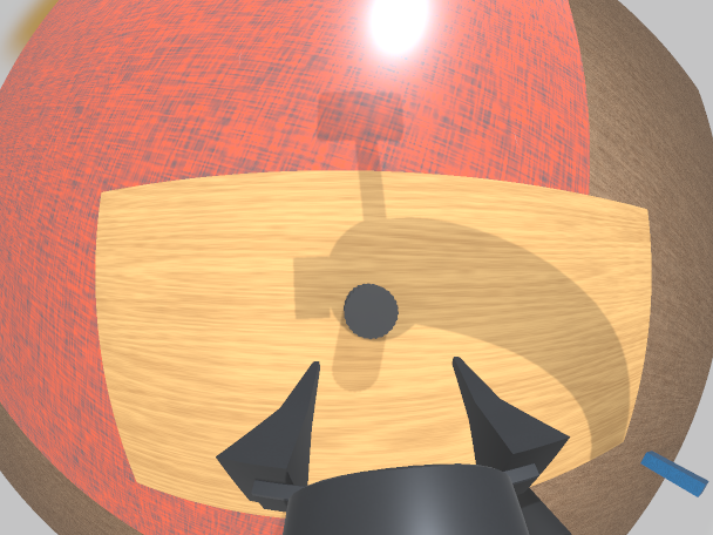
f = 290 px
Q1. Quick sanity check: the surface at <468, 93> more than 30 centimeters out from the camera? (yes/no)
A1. no

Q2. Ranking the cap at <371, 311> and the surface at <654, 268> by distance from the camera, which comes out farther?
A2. surface at <654, 268>

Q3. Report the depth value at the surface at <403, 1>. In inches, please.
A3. 8.0

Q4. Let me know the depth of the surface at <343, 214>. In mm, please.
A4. 196

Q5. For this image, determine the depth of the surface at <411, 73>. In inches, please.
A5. 7.9

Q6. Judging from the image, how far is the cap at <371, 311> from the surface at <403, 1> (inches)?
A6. 12.1

